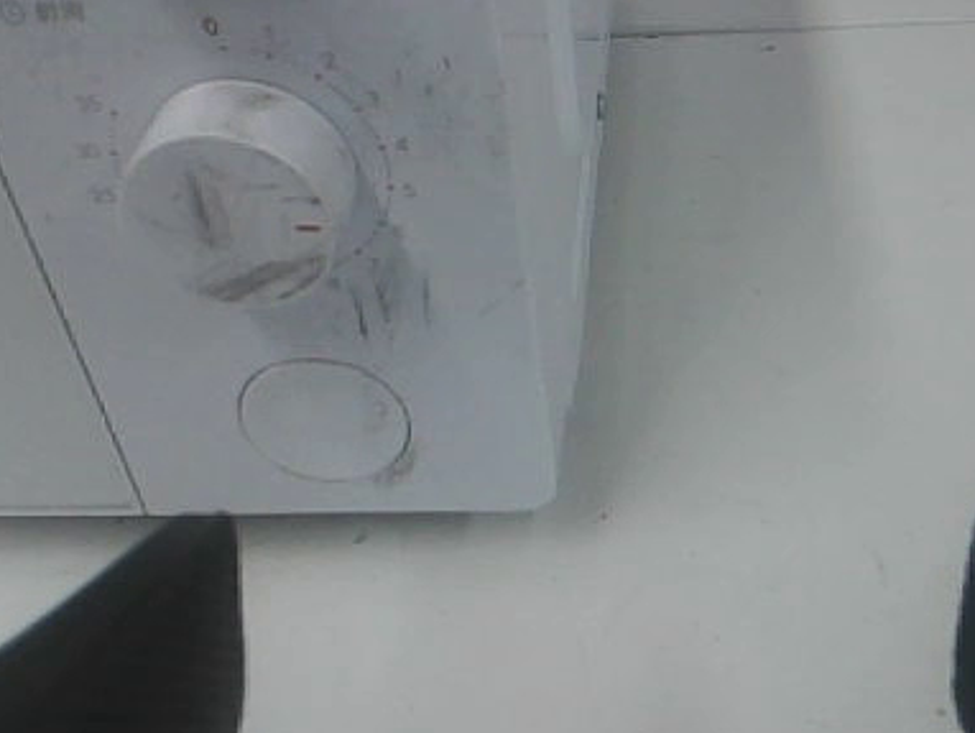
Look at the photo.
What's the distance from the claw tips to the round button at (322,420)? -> 155 mm.
